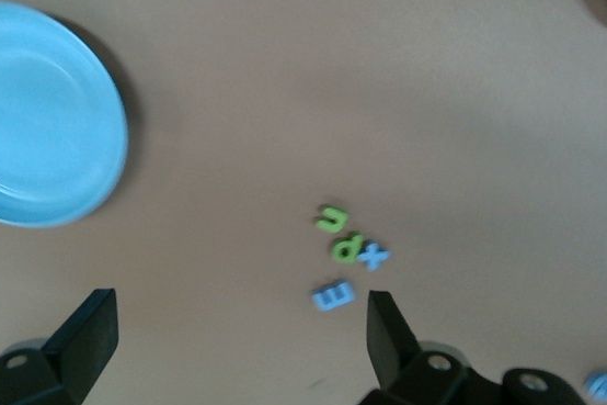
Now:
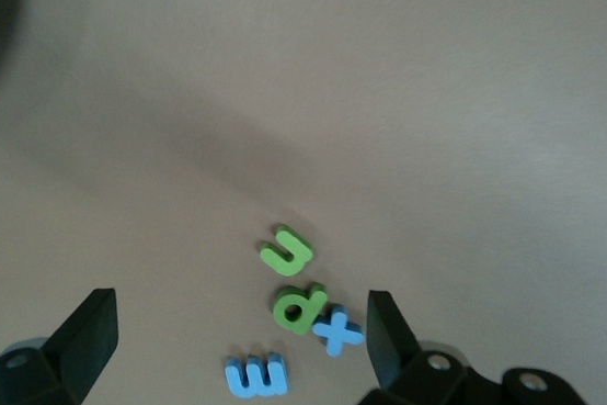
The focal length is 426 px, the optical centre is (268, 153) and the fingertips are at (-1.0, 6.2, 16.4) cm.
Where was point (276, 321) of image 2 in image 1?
[335, 260]
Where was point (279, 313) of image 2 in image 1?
[336, 254]
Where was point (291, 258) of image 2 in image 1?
[336, 221]
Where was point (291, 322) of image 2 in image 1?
[344, 257]
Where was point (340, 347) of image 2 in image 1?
[376, 263]
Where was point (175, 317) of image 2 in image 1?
[274, 276]
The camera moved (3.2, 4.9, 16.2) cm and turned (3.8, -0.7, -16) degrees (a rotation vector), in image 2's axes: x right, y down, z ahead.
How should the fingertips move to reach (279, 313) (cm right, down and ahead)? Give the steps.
Match in image 1: (336, 254)
Lens distortion: small
With the camera's turn undone = (336, 254) rotated by (-3.8, 0.7, 16) degrees = (308, 300)
Parallax in x = 308 - 279 = 29 px
Pixels from centre = 308 - 268 = 40 px
Depth = (focal length × move right - pixels from centre × move ahead) / parallax = (426 × 3.2 - 40 × 16.2) / 29 = (1363.2 - 648) / 29 = 715.2 / 29 = 24.7 cm
Right of the camera = (x - centre x) × depth / focal length = (279 - 268) × 24.7 / 426 = 0.6 cm
Down from the camera = (y - centre y) × depth / focal length = (313 - 153) × 24.7 / 426 = 9.3 cm
Offset = (right, down, depth) - fingertips = (0.6, 9.3, 24.7) - (-1.0, 6.2, 16.4) = (1.6, 3.1, 8.3) cm
Would the fingertips close on that exact spot? no
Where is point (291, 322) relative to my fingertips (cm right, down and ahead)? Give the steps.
Match in image 1: (344, 257)
Lens distortion: small
With the camera's turn undone = (344, 257) rotated by (-3.8, 0.7, 16) degrees = (315, 306)
Parallax in x = 315 - 291 = 24 px
Pixels from centre = 315 - 268 = 47 px
Depth = (focal length × move right - pixels from centre × move ahead) / parallax = (426 × 3.2 - 47 × 16.2) / 24 = (1363.2 - 761.4) / 24 = 601.8 / 24 = 25.1 cm
Right of the camera = (x - centre x) × depth / focal length = (291 - 268) × 25.1 / 426 = 1.4 cm
Down from the camera = (y - centre y) × depth / focal length = (322 - 153) × 25.1 / 426 = 10.0 cm
Offset = (right, down, depth) - fingertips = (1.4, 10.0, 25.1) - (-1.0, 6.2, 16.4) = (2.4, 3.8, 8.7) cm
Would the fingertips close on that exact spot? no
